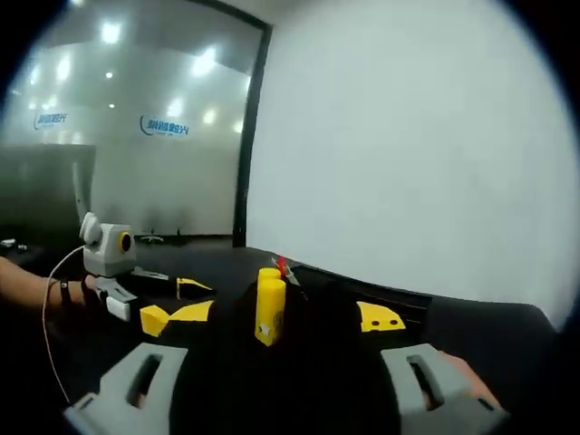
As for the yellow glue stick at pixel (x=270, y=308) and the red pen at pixel (x=283, y=267), the farther away is the red pen.
As for point (x=320, y=75) and point (x=217, y=118), the farther away is point (x=217, y=118).
As for point (x=179, y=190) and point (x=264, y=348), the farther away is point (x=179, y=190).
As for point (x=382, y=188) and point (x=153, y=152), the farther away is point (x=153, y=152).
